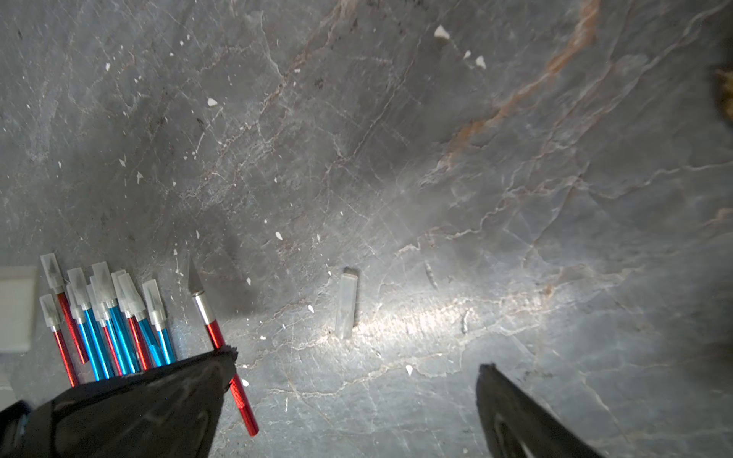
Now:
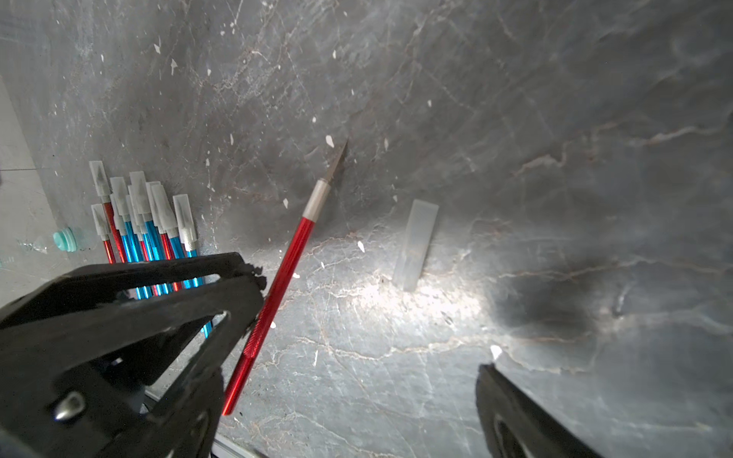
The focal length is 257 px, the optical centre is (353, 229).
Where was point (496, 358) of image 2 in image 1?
[410, 374]
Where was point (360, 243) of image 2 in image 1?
[310, 306]
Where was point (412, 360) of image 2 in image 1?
[359, 388]
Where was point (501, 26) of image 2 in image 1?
[374, 174]
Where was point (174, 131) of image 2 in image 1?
[140, 227]
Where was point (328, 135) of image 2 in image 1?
[277, 232]
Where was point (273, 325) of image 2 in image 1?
[246, 384]
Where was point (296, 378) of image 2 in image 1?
[272, 427]
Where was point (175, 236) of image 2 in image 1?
[144, 318]
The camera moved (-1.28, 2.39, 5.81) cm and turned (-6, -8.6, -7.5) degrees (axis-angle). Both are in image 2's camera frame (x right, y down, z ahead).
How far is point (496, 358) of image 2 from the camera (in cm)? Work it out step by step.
In image 1: (410, 374)
Lens distortion: small, but non-square pixels can throw off triangulation
Estimated depth ≈ 12.1 cm
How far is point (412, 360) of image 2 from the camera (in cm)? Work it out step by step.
In image 1: (359, 388)
Lens distortion: small, but non-square pixels can throw off triangulation
Estimated depth ≈ 14.6 cm
